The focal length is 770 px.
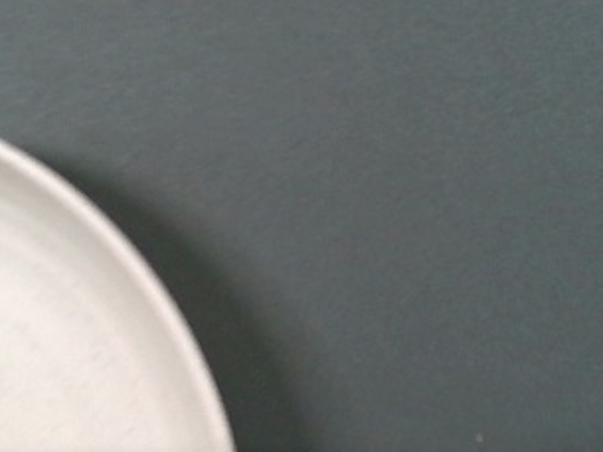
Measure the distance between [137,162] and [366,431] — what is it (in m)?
0.085

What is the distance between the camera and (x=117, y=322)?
172 mm

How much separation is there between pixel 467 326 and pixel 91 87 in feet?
0.352

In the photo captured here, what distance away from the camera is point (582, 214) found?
0.559ft

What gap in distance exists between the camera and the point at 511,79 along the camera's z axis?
0.569ft

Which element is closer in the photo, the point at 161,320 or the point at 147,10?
the point at 161,320

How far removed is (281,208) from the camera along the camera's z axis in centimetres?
18.1

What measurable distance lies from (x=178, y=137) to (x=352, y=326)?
2.43 inches

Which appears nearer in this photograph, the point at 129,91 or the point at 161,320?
the point at 161,320

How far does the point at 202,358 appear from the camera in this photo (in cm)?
18.3

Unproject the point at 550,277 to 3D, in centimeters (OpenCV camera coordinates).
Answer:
(5.5, 1.2, 17.1)

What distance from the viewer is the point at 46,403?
0.183 m

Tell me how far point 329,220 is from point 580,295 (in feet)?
0.191

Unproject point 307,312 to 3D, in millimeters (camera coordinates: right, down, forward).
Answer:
(1, 21, 180)

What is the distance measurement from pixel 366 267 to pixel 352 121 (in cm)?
3.4

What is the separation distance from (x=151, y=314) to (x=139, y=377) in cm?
1.6

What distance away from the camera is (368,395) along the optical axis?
0.177 m

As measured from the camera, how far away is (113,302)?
172 mm

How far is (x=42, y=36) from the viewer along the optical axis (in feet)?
0.630

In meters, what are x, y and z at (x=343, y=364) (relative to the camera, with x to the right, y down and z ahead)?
(0.010, 0.032, 0.178)
